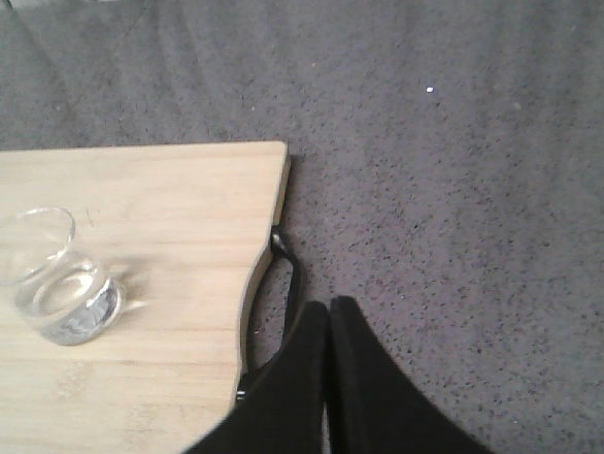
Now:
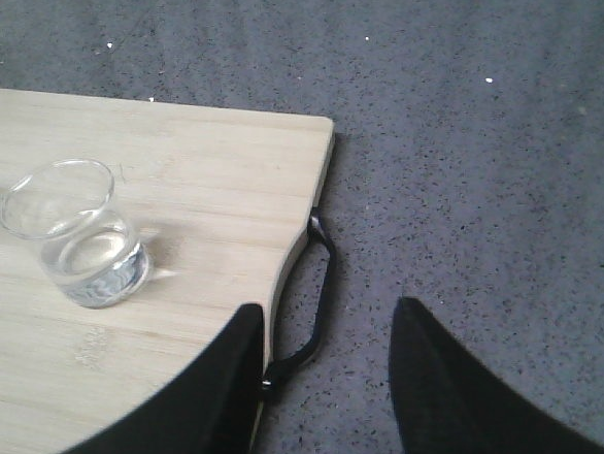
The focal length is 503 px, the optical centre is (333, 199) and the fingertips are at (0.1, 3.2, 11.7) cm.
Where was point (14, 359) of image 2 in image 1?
[0, 402]
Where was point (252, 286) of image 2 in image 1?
[220, 305]
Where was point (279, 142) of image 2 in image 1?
[237, 170]
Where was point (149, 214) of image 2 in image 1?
[117, 251]
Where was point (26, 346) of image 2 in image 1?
[10, 388]
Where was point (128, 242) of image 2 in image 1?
[96, 279]
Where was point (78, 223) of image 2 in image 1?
[44, 266]
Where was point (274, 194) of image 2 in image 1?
[235, 218]
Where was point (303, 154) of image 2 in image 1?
[260, 177]
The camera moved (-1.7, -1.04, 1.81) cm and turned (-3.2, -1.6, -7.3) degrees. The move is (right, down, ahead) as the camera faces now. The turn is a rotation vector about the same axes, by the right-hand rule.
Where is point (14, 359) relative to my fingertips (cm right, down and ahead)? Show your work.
Match in image 1: (0, 402)
Lens distortion: small
Corrected for the turn = (0, 402) rotated by (3.2, 1.6, 7.3) degrees = (5, 326)
Parallax in y = 326 - 359 = -33 px
Pixels from centre = 326 - 199 = 127 px
Depth = (focal length × move down - pixels from centre × move ahead) / parallax = (503 × (-1.04) - 127 × 1.81) / (-33) = (-523.12 - 229.87) / (-33) = -752.99 / (-33) = 22.8 cm
Right of the camera ≈ -14.3 cm
Down from the camera ≈ 7.2 cm
From the fingertips = (right, down, depth) - fingertips = (-14.3, 7.2, 22.8) - (0.1, 3.2, 11.7) = (-14.4, 4.0, 11.1) cm
Between the fingers? no
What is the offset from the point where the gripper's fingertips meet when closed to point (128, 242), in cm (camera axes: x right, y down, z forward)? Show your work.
Match in image 1: (96, 279)
Lens distortion: small
Corrected for the turn = (96, 279) rotated by (3.2, 1.6, 7.3) degrees = (108, 220)
Parallax in y = 220 - 242 = -22 px
Pixels from centre = 220 - 199 = 21 px
Depth = (focal length × move down - pixels from centre × move ahead) / parallax = (503 × (-1.04) - 21 × 1.81) / (-22) = (-523.12 - 38.01) / (-22) = -561.13 / (-22) = 25.5 cm
Right of the camera = (x - centre x) × depth / focal length = (128 - 333) × 25.5 / 503 = -10.4 cm
Down from the camera = (y - centre y) × depth / focal length = (242 - 199) × 25.5 / 503 = 2.2 cm
From the fingertips = (right, down, depth) - fingertips = (-10.4, 2.2, 25.5) - (0.1, 3.2, 11.7) = (-10.5, -1.0, 13.8) cm
Between the fingers? no
